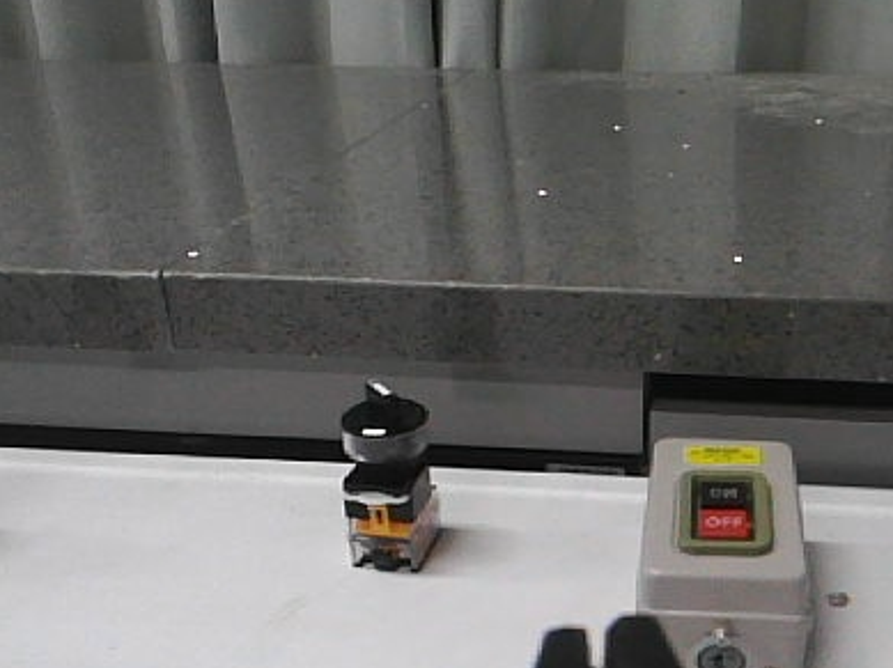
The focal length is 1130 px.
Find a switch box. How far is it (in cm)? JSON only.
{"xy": [724, 565], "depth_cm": 38.1}
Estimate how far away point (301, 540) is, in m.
0.493
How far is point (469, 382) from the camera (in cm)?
54.0
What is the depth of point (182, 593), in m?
0.457
